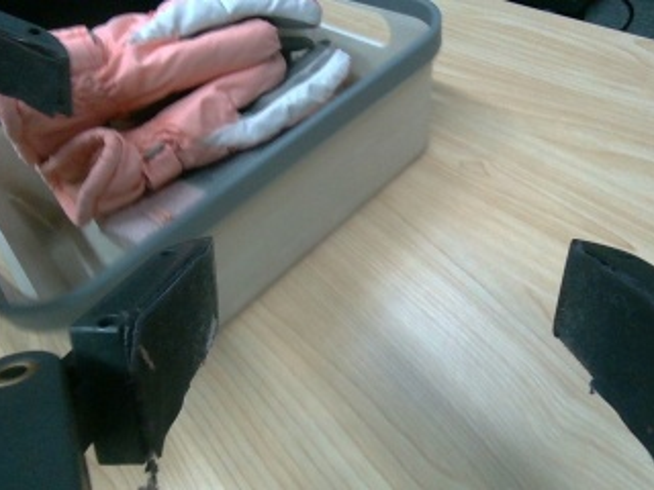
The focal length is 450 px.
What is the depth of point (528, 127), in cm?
30.6
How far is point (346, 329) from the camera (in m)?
0.238
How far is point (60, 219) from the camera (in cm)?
32.2
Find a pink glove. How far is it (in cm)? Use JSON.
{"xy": [113, 164], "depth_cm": 24.1}
